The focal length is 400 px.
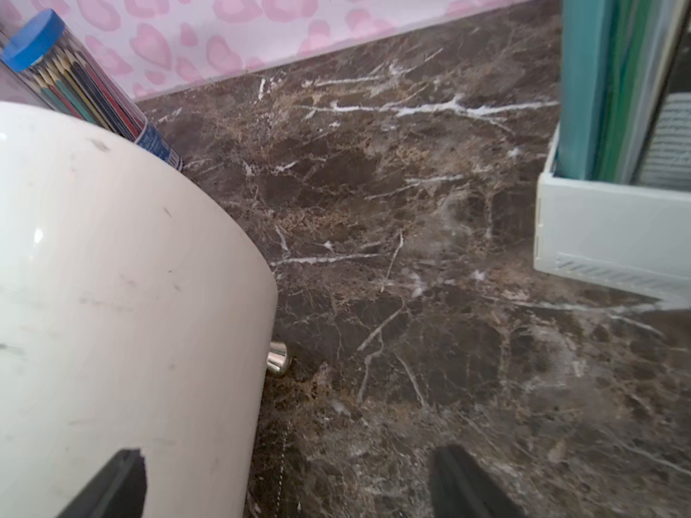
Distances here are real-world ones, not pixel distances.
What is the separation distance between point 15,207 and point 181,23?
525 millimetres

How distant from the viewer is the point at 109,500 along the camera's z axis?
7.2 cm

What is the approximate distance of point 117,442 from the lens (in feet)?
0.428

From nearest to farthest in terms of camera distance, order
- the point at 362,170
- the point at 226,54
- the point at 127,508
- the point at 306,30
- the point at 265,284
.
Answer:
1. the point at 127,508
2. the point at 265,284
3. the point at 362,170
4. the point at 306,30
5. the point at 226,54

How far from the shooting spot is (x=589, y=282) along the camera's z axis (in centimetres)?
28.3

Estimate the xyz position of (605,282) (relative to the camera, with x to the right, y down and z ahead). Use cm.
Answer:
(15.5, 1.3, 27.6)

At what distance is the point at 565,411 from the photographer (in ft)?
0.835

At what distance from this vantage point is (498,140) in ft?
1.168

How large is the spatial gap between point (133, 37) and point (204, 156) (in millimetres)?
269

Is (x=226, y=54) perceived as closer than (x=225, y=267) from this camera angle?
No

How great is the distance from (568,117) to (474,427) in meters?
0.169

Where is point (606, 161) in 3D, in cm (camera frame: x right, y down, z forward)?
(12.5, -4.5, 21.9)

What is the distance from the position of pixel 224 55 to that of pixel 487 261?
19.05 inches

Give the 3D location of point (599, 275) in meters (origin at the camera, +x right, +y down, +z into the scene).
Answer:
(0.150, 0.008, 0.272)

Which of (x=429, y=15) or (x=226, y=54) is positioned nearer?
(x=429, y=15)

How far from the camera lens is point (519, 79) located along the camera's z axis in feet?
1.250

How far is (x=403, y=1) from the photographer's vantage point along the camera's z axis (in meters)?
0.478

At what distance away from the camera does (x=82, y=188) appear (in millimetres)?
147

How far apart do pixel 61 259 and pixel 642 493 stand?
0.943 feet

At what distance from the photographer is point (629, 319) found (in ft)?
0.878

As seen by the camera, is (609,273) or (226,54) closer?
(609,273)

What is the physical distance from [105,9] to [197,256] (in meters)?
0.582

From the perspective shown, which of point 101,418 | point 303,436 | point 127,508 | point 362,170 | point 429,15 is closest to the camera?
point 127,508
